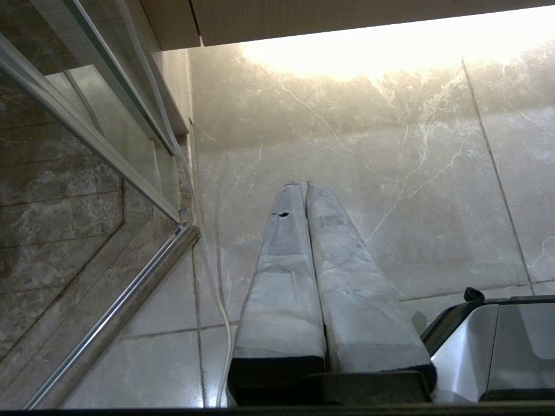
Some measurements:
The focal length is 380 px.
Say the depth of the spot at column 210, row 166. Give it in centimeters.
72.0 cm

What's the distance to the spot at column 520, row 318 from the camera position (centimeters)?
40.9 cm

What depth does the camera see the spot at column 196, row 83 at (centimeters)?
77.5 cm

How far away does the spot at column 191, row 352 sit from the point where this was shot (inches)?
23.9 in

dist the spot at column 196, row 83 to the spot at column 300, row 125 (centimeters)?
23.6 cm

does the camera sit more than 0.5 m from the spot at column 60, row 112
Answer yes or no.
no

